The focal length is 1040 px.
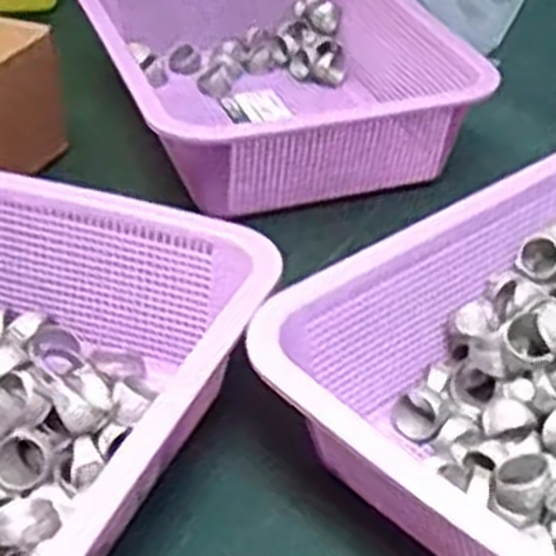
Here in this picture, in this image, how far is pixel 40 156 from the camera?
696 millimetres

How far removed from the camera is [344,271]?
47.6 centimetres

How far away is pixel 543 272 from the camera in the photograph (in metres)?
0.533

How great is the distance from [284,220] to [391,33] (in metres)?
0.190

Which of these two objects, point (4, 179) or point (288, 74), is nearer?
point (4, 179)

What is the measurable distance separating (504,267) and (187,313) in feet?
0.540

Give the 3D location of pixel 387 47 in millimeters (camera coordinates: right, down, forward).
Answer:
(79, -167, 750)

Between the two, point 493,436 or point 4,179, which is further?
point 4,179

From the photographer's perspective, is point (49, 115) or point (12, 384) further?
point (49, 115)

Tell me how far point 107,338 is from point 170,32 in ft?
1.166

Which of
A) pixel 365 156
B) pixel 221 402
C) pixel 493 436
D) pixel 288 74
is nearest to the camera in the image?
pixel 493 436

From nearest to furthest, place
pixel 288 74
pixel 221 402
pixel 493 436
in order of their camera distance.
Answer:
pixel 493 436 → pixel 221 402 → pixel 288 74

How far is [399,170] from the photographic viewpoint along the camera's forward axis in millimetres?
666

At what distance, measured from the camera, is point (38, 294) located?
1.800 feet

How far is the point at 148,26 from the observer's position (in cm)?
81.1

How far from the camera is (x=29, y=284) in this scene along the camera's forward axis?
1.807ft

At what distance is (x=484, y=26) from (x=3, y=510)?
632 mm

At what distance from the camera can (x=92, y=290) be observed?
1.758 ft

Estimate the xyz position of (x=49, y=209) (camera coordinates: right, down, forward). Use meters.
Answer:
(-0.114, -0.034, 0.538)

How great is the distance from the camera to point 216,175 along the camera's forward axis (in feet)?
2.001

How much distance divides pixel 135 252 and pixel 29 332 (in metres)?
0.066

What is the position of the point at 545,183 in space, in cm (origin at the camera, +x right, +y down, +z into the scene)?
(14.3, -5.1, 54.6)

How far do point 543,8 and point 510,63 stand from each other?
0.117 metres
